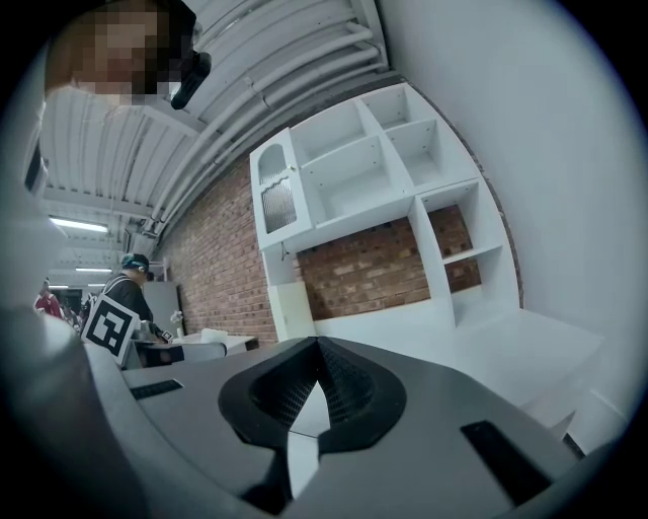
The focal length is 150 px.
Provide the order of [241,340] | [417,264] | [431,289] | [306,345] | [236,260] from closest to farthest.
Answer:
[306,345] < [431,289] < [417,264] < [241,340] < [236,260]

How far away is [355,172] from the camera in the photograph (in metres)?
0.756

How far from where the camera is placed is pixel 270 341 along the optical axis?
1.035 meters

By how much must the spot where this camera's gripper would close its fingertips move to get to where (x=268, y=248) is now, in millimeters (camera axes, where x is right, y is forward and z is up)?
(-253, 596, 111)

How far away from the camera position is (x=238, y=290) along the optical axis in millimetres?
1171

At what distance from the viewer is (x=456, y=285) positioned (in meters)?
0.642

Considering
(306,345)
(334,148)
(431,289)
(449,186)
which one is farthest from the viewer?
(334,148)

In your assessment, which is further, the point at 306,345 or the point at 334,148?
the point at 334,148

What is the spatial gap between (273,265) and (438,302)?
2.487ft

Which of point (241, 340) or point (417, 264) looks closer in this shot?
point (417, 264)

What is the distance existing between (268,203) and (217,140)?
3.728 ft

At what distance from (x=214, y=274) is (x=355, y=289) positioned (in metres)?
1.338

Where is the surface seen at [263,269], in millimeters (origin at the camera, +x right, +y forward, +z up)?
(-438, 1079, -60)

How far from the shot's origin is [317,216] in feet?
2.235

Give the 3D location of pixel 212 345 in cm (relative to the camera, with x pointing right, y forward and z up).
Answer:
(-15.6, 17.1, -11.7)

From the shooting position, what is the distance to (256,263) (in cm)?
110.5

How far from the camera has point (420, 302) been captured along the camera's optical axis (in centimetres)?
64.2

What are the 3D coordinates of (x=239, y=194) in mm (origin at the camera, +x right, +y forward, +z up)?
(-762, 1226, 607)

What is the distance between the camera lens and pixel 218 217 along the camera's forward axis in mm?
1329

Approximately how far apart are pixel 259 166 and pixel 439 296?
106.4cm

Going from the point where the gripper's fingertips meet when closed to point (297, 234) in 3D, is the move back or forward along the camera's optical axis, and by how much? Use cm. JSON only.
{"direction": "forward", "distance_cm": 51.8}

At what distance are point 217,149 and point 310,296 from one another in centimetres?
160.5

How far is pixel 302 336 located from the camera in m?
0.692

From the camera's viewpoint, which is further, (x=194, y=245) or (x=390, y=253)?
(x=194, y=245)

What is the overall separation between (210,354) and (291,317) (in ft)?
1.673

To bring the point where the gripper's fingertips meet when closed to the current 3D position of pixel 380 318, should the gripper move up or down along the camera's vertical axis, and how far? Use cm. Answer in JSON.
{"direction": "down", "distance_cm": 23.0}

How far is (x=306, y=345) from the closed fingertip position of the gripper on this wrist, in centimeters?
1.3
